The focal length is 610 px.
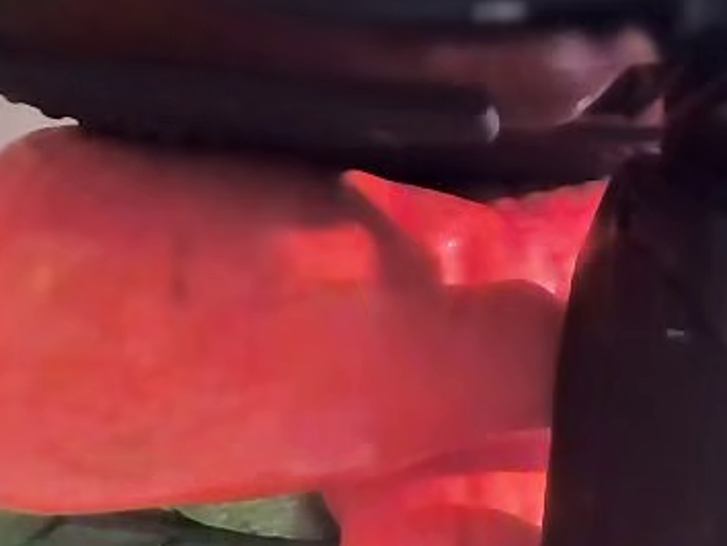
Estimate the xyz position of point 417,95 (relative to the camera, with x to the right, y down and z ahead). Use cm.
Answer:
(0.5, -1.6, 5.7)

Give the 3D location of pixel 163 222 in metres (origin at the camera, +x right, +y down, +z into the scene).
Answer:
(-0.020, -0.005, 0.067)

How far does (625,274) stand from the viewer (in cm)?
5.2

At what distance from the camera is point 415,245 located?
0.215 ft

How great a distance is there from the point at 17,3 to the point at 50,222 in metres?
0.020

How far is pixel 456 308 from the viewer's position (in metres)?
0.064

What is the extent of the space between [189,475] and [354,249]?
0.030 meters

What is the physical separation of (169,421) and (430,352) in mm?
28

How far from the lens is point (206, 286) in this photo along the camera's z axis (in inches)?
2.56

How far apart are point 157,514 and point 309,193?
49 millimetres

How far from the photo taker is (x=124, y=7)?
0.054 metres

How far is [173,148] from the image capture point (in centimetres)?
7.0

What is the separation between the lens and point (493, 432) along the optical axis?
0.067 meters

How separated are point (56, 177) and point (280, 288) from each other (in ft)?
0.081

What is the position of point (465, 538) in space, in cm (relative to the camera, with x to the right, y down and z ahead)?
(1.2, 3.1, 6.8)

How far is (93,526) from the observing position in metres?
0.085

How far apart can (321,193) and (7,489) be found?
45mm

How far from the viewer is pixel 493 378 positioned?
65 millimetres
